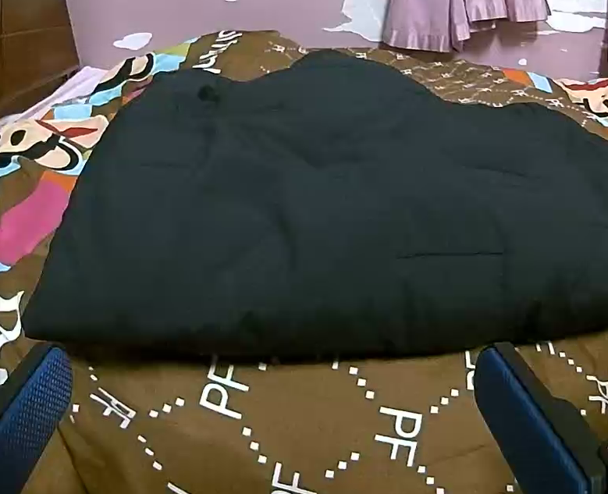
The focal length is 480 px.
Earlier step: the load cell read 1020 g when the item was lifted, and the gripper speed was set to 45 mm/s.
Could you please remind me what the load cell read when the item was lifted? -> 1020 g
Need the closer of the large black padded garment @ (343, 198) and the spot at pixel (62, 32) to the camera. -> large black padded garment @ (343, 198)
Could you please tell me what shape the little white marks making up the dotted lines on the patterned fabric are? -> Small squares
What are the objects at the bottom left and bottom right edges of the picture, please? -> The gripper's two fingers
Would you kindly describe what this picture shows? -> A large black padded item, which looks like a folded garment, lies on a brown patterned cover, with a pinkish-purple wall and some hanging purple fabric behind it.
